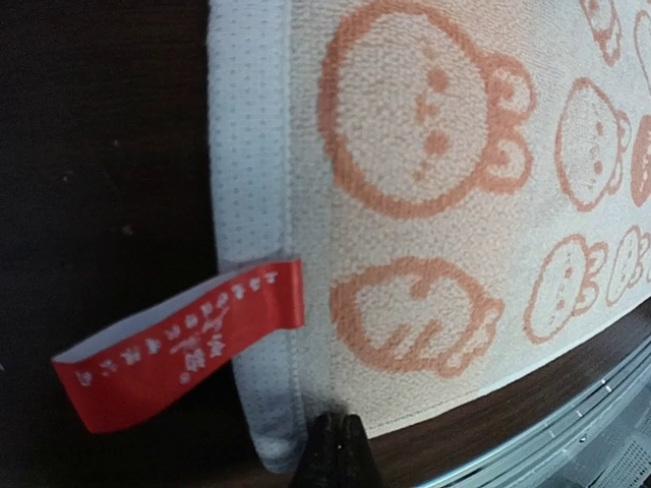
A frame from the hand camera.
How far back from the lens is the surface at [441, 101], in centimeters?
From the lens, the surface at [441, 101] is about 7.3 cm away.

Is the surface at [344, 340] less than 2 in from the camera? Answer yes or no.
no

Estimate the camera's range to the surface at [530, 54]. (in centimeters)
Relative to the camera, the surface at [530, 54] sits at a depth of 7.8 cm.

